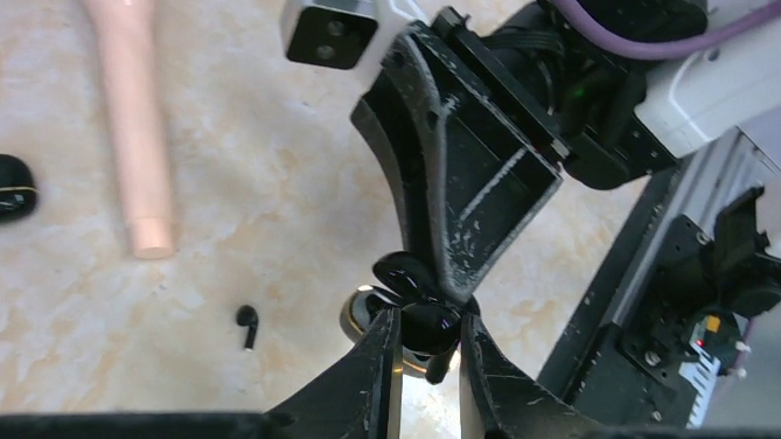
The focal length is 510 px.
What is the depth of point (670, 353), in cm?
48.7
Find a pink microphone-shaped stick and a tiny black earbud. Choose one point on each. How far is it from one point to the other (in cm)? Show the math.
Pink microphone-shaped stick: at (133, 105), depth ≈ 34.2 cm
Tiny black earbud: at (246, 318), depth ≈ 34.7 cm
Offset across the image ≈ 16.5 cm
Depth offset = 34.7 - 34.2 = 0.5 cm
Straight-line distance = √(offset across the image² + depth offset²) = √(16.5² + 0.5²) = 16.5 cm
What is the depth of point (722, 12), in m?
0.261
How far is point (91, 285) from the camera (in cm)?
32.5
